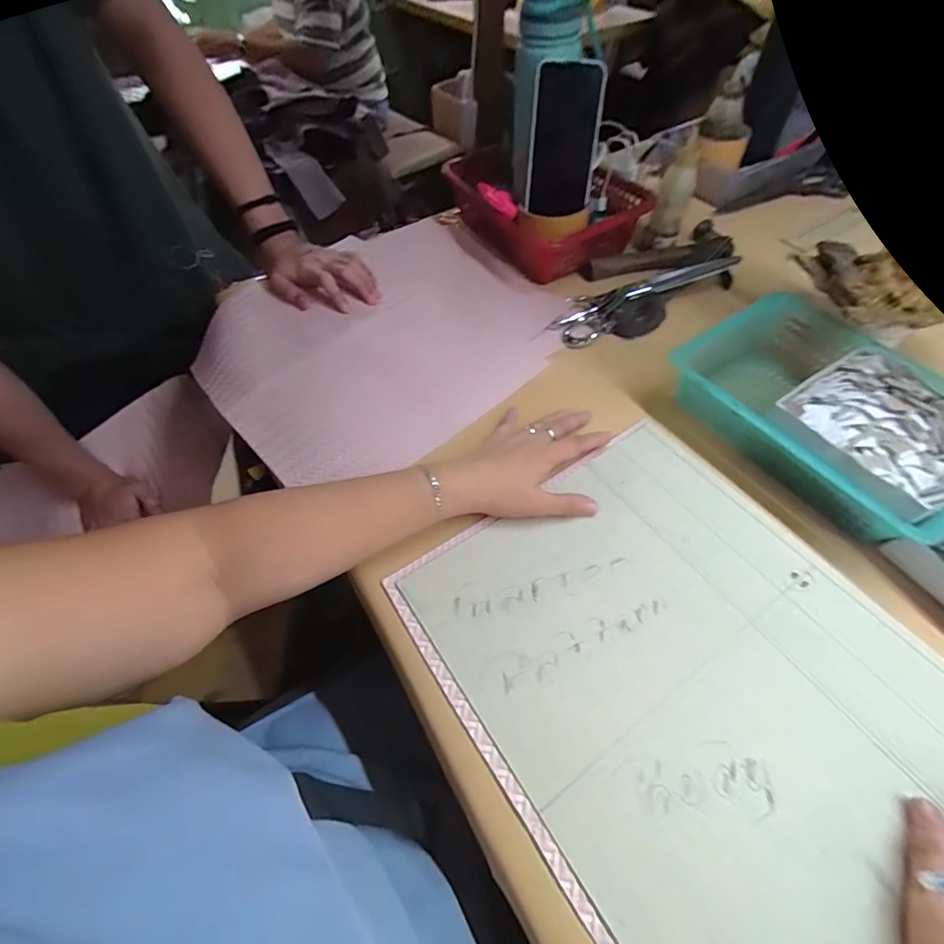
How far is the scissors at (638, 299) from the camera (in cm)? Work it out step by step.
Edges: (546, 330), (740, 260)
True size across the view ≈ 25.1 cm
Apparent size = √((740 − 546)² + (330 − 260)²) = 206 px
Focal length ≈ 460 px
Distance from the camera = focal length × true size / apparent size = 460 × 25.1 / 206 = 56.0 cm
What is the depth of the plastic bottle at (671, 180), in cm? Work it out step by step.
Edges: (697, 125), (657, 247)
True size across the view ≈ 16.1 cm
Apparent size = √((697 − 657)² + (247 − 125)²) = 128 px
Distance from the camera = focal length × true size / apparent size = 460 × 16.1 / 128 = 57.9 cm
